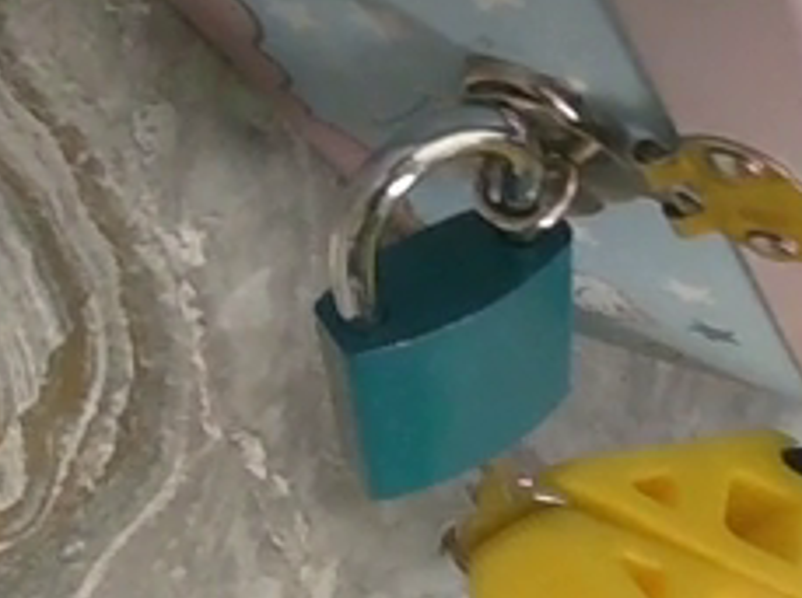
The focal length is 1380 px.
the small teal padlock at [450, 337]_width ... 2.5 centimeters
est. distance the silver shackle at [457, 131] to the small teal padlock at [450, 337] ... 1.9 centimeters
